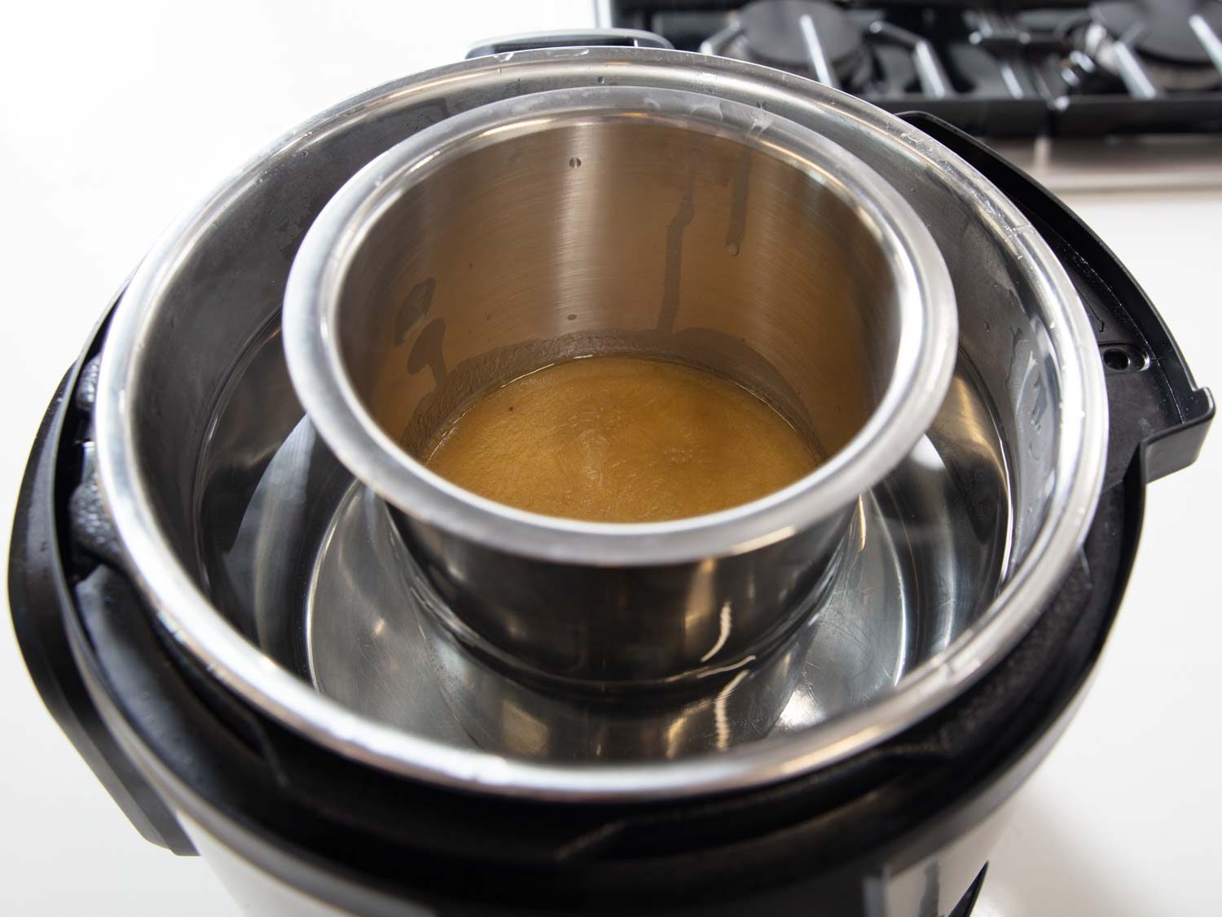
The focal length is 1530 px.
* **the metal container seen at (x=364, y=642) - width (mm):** 255
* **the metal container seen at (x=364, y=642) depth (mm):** 414
